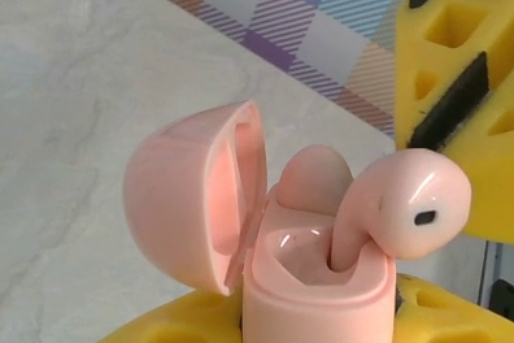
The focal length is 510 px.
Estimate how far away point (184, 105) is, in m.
0.59
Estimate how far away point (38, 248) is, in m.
0.40
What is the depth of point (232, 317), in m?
0.07
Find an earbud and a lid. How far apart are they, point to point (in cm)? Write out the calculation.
Earbud: at (408, 204), depth ≈ 6.5 cm
Lid: at (195, 178), depth ≈ 6.2 cm
Difference across the image ≈ 2.7 cm
Depth difference = 6.5 − 6.2 = 0.3 cm
Distance = √(difference across the image² + depth difference²) = √(2.7² + 0.3²) = 2.7 cm
